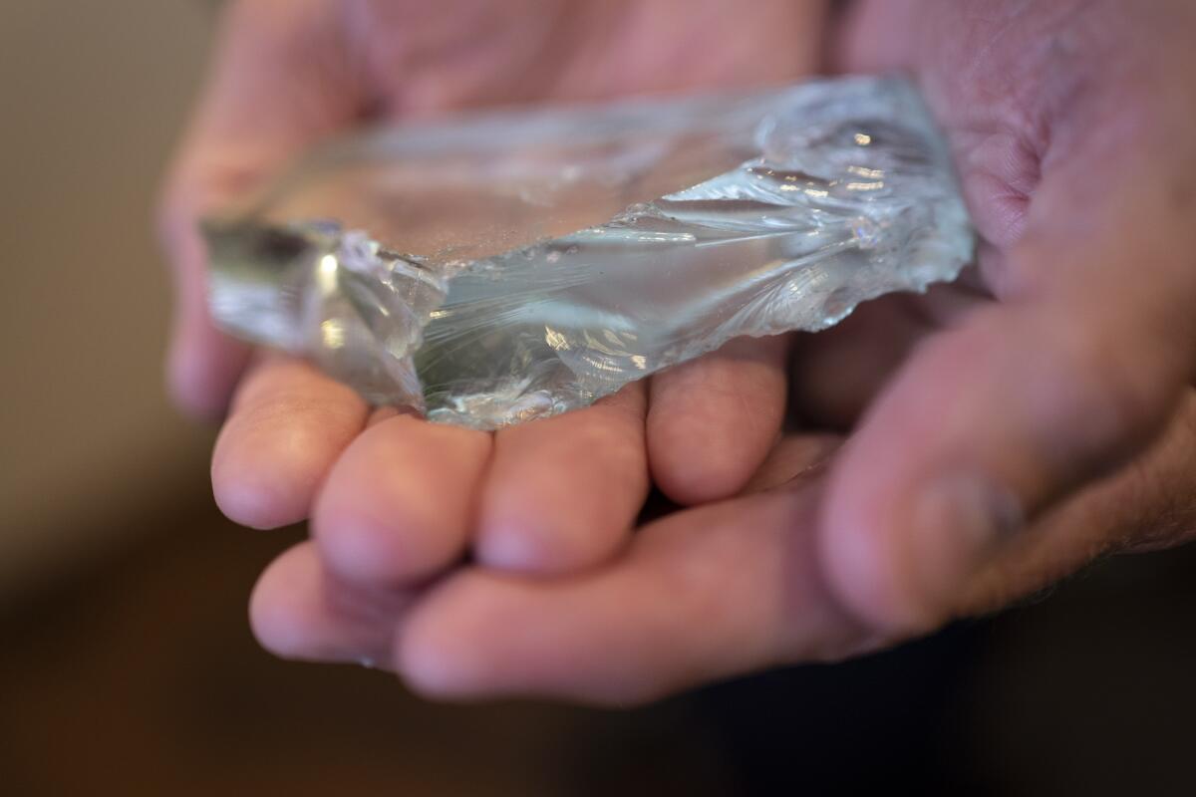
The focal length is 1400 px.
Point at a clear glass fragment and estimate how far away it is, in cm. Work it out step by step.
Pixel: (587, 239)
Edges: (210, 299), (952, 185)
Size in pixels = sqrt((952 - 210)**2 + (299 - 185)**2) = 751 px
Physical size ~ 9.2 cm
Depth = focal length * physical size / size in pixels = 1400 * 9.2 / 751 = 17.2 cm
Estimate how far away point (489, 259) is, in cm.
16.4
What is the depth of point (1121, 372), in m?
0.123
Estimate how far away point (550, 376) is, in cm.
16.5
